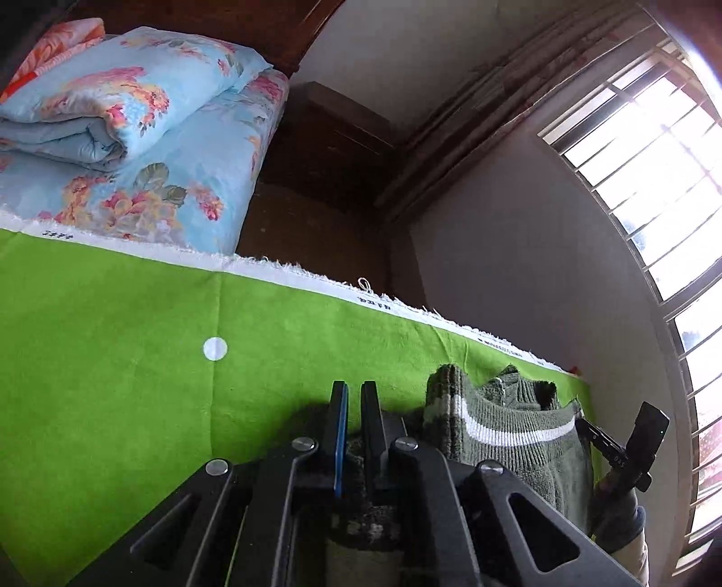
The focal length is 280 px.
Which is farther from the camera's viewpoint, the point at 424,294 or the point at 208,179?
the point at 424,294

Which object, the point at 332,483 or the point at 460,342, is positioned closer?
the point at 332,483

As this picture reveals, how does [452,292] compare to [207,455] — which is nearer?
[207,455]

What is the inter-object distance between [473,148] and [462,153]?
0.055 meters

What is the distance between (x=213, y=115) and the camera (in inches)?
18.42

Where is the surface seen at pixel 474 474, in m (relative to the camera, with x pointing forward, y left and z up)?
(0.066, -0.035, -0.046)

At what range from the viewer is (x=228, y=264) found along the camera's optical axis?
0.419ft

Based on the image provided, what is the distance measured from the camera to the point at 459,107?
908 millimetres

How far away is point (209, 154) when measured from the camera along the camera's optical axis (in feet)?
1.359

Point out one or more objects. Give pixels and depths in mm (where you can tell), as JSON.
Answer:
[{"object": "sweater", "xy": [510, 434], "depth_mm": 164}, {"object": "barred window", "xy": [654, 149]}]

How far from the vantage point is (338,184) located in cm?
120.3

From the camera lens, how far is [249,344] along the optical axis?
11.1 cm

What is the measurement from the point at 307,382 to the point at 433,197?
1.242 m

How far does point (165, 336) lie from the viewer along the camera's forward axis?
89mm

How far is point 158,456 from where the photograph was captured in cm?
6.9

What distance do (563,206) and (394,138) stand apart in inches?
32.01

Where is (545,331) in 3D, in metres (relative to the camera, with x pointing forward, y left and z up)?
(0.696, -0.576, -0.048)

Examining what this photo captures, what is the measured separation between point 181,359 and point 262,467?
0.053 m
